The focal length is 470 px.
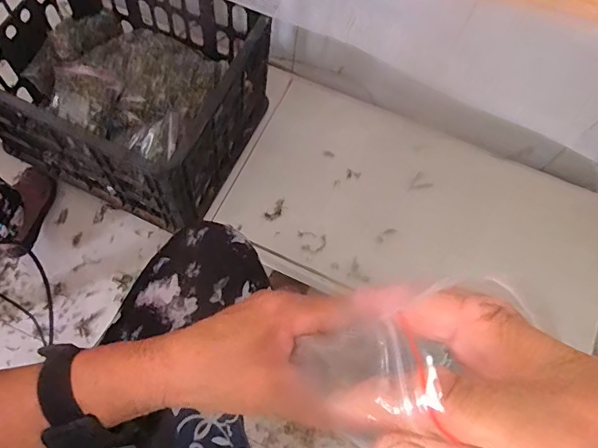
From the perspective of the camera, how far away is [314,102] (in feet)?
3.334

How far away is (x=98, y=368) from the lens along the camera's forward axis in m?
0.249

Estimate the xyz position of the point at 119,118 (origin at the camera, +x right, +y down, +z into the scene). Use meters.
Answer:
(-0.330, -0.191, 0.834)

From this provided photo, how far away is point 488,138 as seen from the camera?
1083 mm

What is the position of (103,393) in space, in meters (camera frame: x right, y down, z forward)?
(-0.109, 0.094, 0.243)

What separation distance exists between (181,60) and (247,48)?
215 millimetres

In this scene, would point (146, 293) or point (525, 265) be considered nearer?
point (146, 293)

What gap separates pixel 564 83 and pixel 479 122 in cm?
16.3

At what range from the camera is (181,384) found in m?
0.243

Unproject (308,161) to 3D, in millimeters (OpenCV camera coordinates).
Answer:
(11, -120, 947)

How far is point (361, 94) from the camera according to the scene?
1.116 metres

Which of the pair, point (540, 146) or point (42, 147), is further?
point (540, 146)

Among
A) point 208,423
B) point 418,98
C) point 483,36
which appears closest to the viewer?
point 208,423

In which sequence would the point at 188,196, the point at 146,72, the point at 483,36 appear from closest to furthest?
the point at 188,196 → the point at 146,72 → the point at 483,36

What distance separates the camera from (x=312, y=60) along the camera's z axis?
3.548 feet

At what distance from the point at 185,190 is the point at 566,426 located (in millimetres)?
677

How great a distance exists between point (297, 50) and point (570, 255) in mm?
677

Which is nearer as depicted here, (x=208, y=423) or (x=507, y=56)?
(x=208, y=423)

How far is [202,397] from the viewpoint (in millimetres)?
242

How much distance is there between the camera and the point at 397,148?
38.80 inches

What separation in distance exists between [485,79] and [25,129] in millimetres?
892

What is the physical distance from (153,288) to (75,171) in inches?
19.22

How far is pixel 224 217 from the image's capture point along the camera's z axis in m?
0.883
